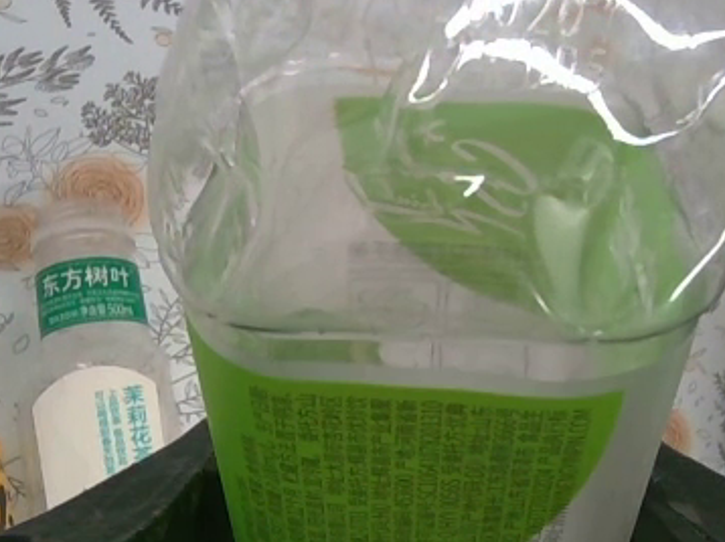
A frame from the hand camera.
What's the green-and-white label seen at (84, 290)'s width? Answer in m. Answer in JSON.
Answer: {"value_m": 0.026}
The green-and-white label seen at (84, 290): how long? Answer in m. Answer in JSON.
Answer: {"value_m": 0.039}
